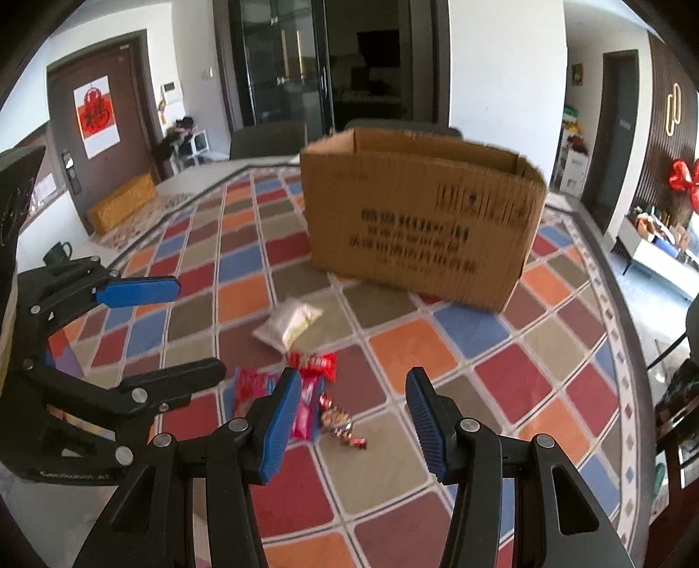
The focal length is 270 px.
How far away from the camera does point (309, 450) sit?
0.609ft

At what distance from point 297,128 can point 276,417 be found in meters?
1.019

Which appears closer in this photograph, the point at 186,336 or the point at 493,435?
the point at 493,435

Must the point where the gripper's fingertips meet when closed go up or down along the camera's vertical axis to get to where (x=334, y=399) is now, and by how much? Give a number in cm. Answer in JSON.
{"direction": "down", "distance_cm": 4.7}

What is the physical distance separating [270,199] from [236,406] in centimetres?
44.6

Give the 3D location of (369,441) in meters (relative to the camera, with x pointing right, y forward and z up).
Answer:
(0.013, 0.190, -0.110)

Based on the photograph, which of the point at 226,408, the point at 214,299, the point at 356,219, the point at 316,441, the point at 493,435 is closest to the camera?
the point at 493,435

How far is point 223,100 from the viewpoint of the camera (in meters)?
1.412

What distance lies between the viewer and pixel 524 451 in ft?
0.209

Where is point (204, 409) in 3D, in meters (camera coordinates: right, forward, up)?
(-0.139, 0.209, -0.102)

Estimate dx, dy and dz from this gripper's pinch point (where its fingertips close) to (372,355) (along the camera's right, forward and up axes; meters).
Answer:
(0.017, 0.118, -0.015)

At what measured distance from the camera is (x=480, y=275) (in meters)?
0.240

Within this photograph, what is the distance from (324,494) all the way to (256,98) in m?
2.182

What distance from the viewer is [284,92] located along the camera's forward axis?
137.9 centimetres

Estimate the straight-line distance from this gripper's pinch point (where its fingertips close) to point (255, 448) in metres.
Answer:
0.068

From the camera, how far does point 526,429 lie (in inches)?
7.00

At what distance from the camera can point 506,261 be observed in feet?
0.711

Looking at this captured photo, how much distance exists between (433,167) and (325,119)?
161.9cm

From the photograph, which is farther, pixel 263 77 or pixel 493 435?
pixel 263 77

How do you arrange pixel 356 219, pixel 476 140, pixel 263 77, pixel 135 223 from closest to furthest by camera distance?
pixel 356 219 < pixel 135 223 < pixel 476 140 < pixel 263 77

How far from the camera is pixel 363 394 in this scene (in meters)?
0.219

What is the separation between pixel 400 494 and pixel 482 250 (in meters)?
0.213

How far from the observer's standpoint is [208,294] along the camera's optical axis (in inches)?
12.62

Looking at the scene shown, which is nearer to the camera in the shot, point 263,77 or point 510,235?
point 510,235

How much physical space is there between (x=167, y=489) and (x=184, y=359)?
0.248 m

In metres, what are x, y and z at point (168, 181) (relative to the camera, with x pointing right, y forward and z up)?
(-0.768, 0.846, 0.495)

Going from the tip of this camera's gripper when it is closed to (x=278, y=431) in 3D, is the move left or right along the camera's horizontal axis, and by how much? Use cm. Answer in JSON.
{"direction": "left", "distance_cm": 2.6}
